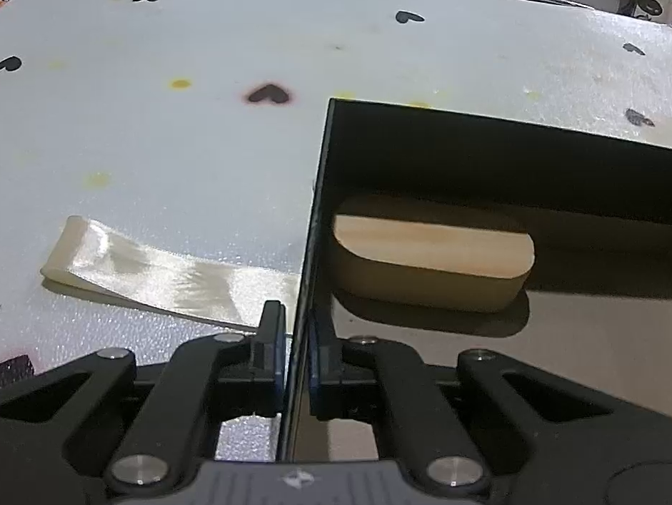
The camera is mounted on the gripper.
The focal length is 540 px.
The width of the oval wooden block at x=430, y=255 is 4.5 cm.
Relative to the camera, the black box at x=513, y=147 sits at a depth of 21.2 cm.
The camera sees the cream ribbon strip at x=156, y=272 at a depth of 22.4 cm.
